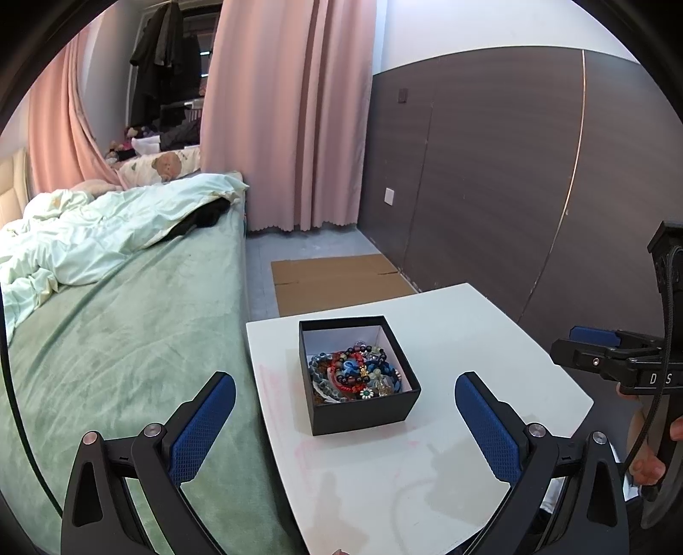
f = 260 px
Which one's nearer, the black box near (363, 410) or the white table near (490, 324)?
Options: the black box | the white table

the black box

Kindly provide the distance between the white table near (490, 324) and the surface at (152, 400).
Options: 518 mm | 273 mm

518 mm

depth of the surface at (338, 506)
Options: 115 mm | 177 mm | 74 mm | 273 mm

177 mm

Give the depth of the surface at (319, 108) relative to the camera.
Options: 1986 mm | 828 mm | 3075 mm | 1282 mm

1282 mm

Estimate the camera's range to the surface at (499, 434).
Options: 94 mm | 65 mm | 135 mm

65 mm

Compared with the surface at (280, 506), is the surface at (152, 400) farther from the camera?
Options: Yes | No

Yes

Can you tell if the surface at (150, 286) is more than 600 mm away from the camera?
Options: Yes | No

No

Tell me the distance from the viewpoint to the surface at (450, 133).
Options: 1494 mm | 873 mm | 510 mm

873 mm

